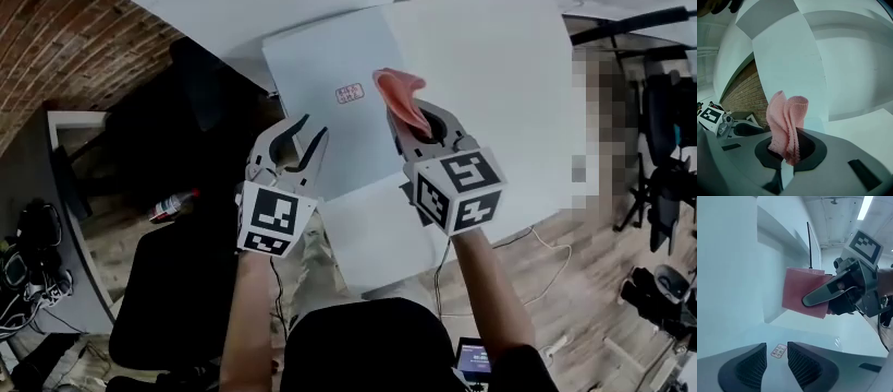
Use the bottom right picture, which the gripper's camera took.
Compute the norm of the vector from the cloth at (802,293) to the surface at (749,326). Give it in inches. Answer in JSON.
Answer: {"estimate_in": 11.2}
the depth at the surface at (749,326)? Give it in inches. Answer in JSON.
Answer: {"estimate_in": 11.9}
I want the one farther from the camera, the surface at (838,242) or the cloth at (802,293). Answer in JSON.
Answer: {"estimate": "surface at (838,242)"}
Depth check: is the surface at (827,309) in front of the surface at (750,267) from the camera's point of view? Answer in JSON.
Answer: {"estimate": true}
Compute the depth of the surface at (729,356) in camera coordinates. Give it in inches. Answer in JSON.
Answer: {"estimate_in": 2.0}
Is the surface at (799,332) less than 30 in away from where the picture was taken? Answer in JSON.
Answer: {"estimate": true}
